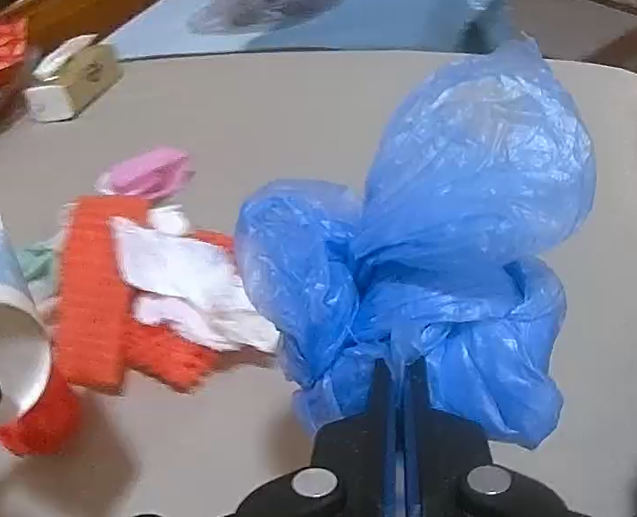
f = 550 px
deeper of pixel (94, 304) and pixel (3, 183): Pixel (3, 183).
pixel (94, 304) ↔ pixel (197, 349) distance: 3.2 inches.
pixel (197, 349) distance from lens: 12.8 inches.
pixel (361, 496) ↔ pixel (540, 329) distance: 2.6 inches.
